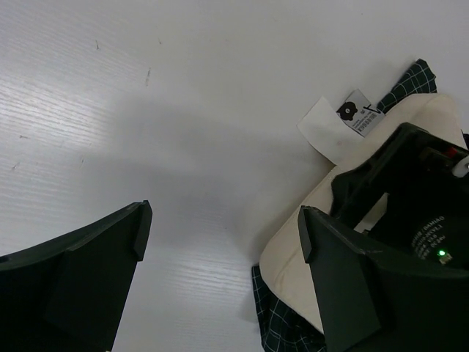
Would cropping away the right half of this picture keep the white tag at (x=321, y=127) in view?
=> No.
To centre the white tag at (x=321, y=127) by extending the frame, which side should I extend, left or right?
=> Right.
